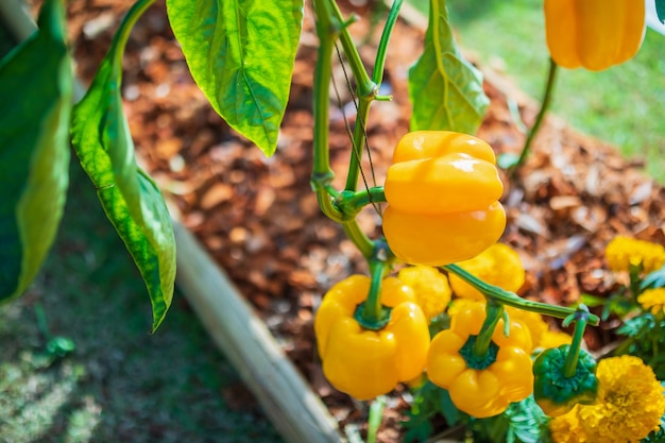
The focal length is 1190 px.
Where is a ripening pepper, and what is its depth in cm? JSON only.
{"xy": [442, 198], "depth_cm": 71.2}
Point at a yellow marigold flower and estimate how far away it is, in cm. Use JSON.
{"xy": [491, 271], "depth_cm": 85.3}
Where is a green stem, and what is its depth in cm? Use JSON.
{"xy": [513, 296], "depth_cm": 75.6}
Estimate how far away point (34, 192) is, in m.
0.547
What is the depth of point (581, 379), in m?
0.758
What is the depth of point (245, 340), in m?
1.060
